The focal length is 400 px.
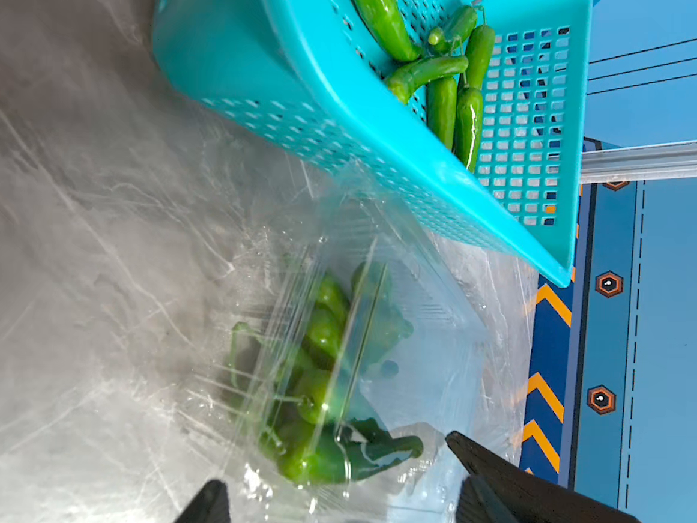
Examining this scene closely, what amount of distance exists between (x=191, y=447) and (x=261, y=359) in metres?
0.047

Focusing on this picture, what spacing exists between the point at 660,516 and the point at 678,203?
1.614 ft

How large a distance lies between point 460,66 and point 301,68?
0.915ft

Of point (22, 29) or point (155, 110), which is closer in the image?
point (22, 29)

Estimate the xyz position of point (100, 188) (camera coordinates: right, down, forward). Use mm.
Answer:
(-86, -23, 140)

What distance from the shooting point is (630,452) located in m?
0.665

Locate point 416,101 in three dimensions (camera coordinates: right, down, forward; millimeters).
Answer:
(54, -117, 321)

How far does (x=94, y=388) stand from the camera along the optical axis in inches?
5.50

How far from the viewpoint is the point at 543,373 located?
0.767 metres

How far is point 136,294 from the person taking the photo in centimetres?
15.1

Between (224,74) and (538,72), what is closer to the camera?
(224,74)

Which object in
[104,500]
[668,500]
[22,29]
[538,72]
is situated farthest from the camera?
[668,500]

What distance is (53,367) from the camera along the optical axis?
0.130 m

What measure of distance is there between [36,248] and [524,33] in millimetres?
411

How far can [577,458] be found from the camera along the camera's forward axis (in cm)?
70.4

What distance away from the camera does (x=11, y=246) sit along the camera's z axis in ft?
0.395

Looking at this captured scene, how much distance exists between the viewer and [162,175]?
0.517 feet

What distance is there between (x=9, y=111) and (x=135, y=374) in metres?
0.090

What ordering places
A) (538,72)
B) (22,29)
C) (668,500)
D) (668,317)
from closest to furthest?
(22,29) < (538,72) < (668,500) < (668,317)

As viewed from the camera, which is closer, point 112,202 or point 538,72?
point 112,202

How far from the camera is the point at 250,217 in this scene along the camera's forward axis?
0.193 metres

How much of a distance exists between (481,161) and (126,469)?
0.345 meters

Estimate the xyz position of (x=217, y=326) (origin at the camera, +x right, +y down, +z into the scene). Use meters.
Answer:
(-0.059, 0.028, 0.179)
